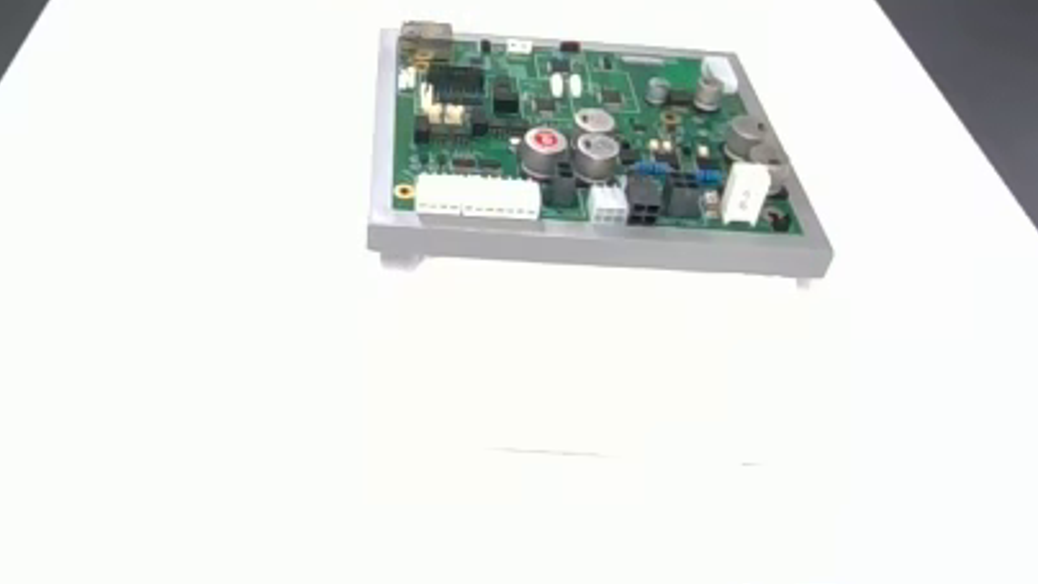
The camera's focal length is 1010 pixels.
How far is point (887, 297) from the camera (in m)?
0.630
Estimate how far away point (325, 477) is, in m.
0.487
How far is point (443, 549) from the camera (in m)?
0.462
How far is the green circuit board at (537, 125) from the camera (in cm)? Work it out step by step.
Actual span ≈ 17.9 cm
Endpoints: (397, 117), (776, 139)
Span in pixels = √((776 - 397)² + (139 - 117)²) = 380 px
Distance = focal length · actual span / span in pixels = 1010 · 17.9 / 380 = 47.6 cm
